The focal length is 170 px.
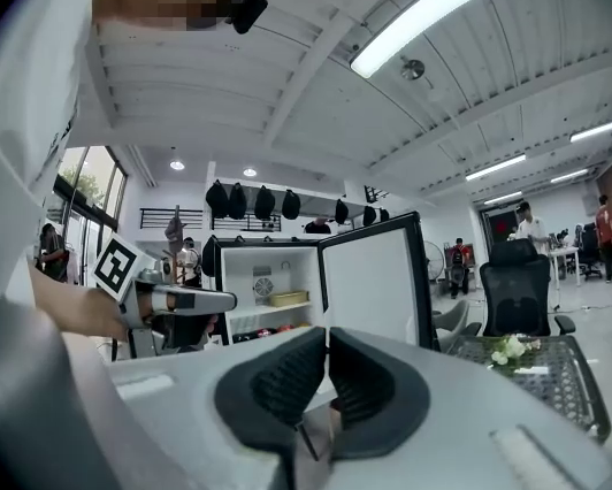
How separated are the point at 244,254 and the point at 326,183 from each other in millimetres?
3253

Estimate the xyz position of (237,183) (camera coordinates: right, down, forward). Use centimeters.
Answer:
(-53.9, -47.3, 128.4)

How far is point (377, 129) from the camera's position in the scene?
6.645ft

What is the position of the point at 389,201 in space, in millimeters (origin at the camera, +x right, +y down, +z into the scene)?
(2204, -1157, 4208)

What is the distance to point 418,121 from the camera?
1.77 m

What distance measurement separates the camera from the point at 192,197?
12.764ft

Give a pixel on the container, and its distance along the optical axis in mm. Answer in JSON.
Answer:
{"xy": [289, 299], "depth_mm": 729}

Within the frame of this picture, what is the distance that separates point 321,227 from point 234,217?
1490 millimetres

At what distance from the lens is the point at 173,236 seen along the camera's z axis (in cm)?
117.9

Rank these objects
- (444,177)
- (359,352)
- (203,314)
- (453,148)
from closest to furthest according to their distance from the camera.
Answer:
(359,352), (203,314), (453,148), (444,177)

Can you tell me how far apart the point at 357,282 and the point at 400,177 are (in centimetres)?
373.3

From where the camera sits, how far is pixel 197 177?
3300mm

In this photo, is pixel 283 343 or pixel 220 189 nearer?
pixel 283 343

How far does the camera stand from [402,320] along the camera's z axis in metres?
0.40

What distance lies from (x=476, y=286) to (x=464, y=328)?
427.1 centimetres

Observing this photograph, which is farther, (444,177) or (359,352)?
(444,177)

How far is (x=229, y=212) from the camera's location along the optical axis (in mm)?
1204

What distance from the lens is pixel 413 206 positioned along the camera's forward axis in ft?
13.37
